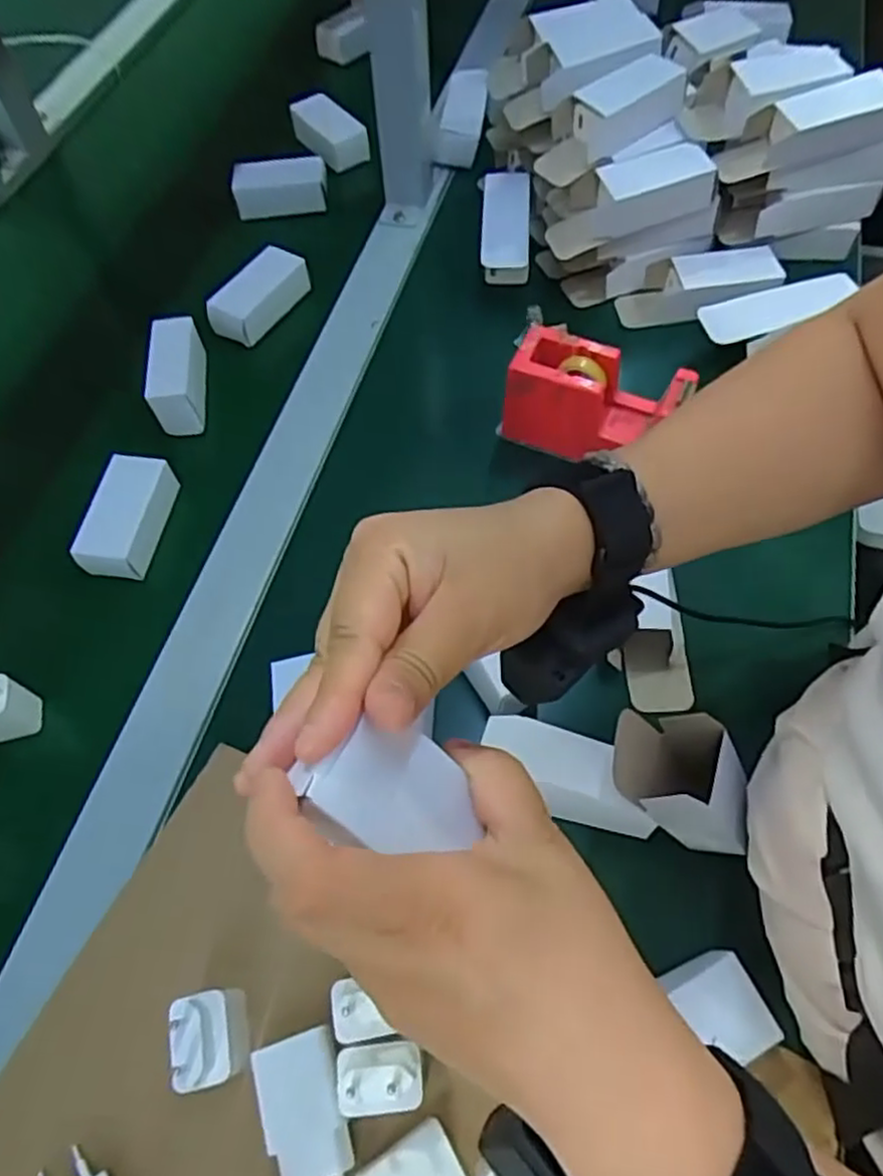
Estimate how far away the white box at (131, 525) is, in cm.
53.9
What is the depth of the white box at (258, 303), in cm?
64.6
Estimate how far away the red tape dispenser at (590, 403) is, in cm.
53.7
